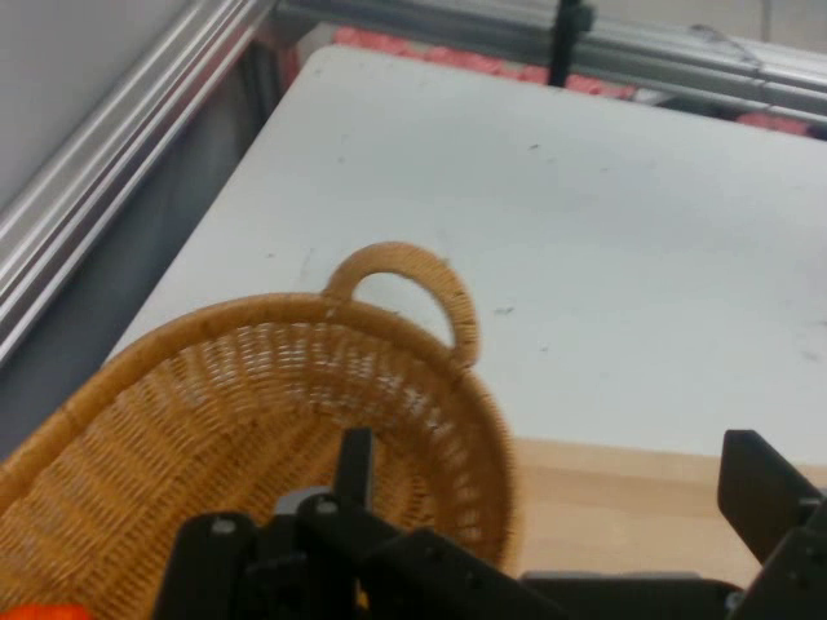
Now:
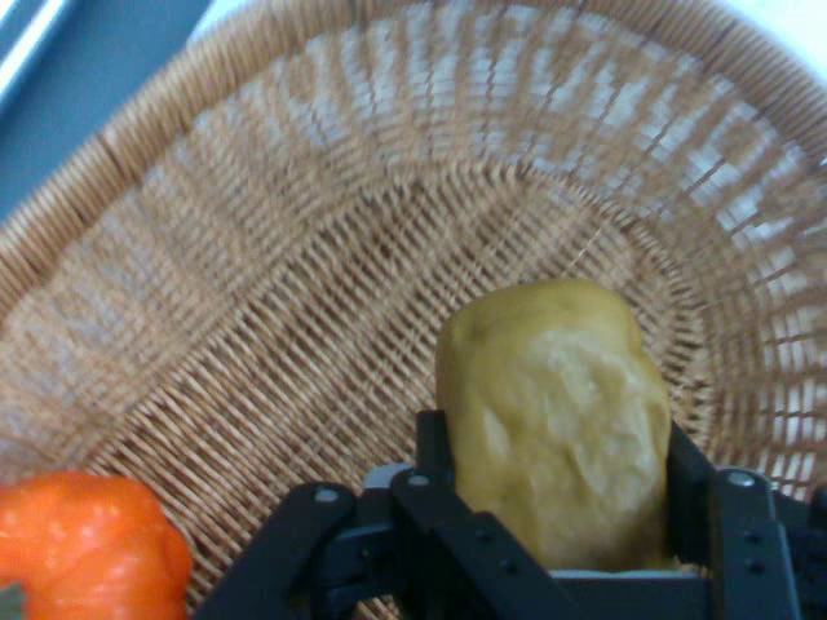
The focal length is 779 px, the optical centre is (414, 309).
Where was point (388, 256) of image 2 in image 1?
[237, 465]
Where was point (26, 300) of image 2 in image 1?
[14, 504]
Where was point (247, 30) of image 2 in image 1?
[146, 347]
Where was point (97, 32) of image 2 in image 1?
[43, 358]
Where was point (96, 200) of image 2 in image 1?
[58, 444]
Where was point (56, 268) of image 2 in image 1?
[34, 484]
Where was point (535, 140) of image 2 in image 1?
[322, 390]
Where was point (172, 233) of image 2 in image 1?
[100, 463]
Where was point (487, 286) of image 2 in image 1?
[299, 475]
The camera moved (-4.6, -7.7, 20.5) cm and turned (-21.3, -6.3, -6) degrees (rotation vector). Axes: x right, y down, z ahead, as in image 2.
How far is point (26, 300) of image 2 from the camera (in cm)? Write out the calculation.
In image 1: (14, 504)
Lens distortion: small
With the camera's turn undone = (14, 504) rotated by (21.3, 6.3, 6) degrees = (119, 172)
Parallax in y = 172 − 300 = -128 px
Pixels from centre = 172 − 309 = -137 px
Depth = (focal length × move down − pixels from centre × move ahead) / parallax = (779 × (-7.7) − (-137) × 20.5) / (-128) = (-5998.3 − (-2808.5)) / (-128) = -3189.8 / (-128) = 24.9 cm
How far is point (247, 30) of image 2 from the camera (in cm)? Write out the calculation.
In image 1: (146, 347)
Lens distortion: small
With the camera's turn undone = (146, 347) rotated by (21.3, 6.3, 6) degrees = (240, 27)
Parallax in x = 240 − 247 = -7 px, too small to triangulate
Estimated depth ≈ 25.2 cm
